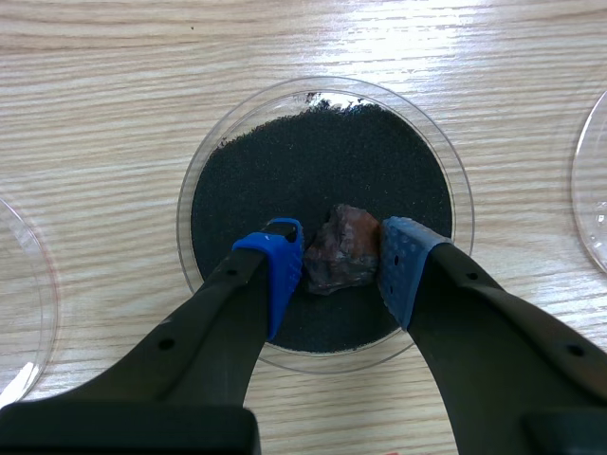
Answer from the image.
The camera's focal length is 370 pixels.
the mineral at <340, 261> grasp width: 0.027 m.
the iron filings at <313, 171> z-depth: 0.122 m.
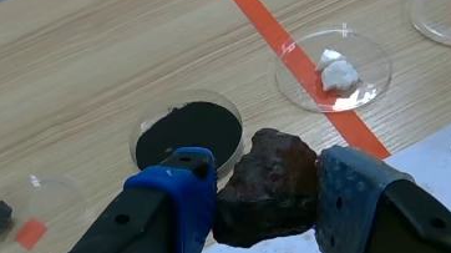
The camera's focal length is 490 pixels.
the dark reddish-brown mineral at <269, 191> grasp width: 0.026 m.
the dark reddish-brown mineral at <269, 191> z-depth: 0.136 m.
